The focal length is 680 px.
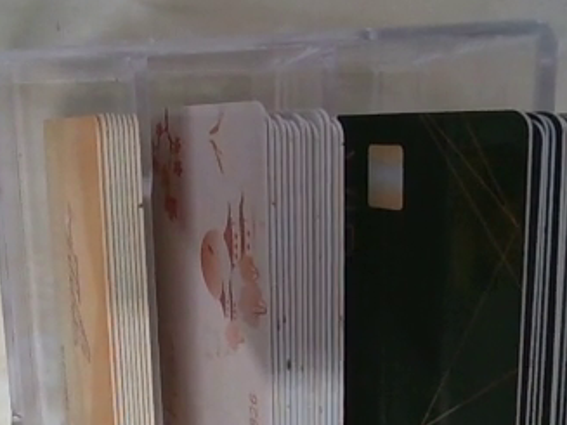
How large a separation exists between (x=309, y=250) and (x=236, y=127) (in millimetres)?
24

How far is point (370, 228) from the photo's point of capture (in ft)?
0.386

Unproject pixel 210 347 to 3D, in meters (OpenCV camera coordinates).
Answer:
(-0.013, 0.025, 0.122)

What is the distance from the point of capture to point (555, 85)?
0.165 meters

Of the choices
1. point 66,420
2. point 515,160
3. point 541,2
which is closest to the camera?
point 515,160

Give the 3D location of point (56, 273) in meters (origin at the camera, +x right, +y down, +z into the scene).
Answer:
(-0.060, 0.016, 0.179)

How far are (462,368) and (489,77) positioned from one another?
0.086m

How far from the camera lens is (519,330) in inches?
3.80

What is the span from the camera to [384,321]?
0.380 ft

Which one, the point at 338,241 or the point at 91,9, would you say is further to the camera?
the point at 91,9

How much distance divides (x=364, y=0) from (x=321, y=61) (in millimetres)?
17

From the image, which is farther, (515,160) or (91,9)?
(91,9)

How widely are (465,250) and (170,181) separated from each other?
59 mm

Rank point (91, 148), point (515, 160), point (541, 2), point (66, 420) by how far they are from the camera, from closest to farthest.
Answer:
1. point (515, 160)
2. point (91, 148)
3. point (541, 2)
4. point (66, 420)

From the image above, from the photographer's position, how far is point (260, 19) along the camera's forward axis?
0.168 metres

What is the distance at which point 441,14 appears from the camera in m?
0.164

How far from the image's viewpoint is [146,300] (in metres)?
0.124

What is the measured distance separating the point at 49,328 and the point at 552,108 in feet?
0.461

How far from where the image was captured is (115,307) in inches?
4.87

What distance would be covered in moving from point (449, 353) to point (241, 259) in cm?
3.6

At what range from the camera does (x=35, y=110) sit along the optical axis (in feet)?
0.572

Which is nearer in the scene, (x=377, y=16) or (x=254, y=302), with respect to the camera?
(x=254, y=302)

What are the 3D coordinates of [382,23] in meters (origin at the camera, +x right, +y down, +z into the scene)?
(0.024, -0.045, 0.166)
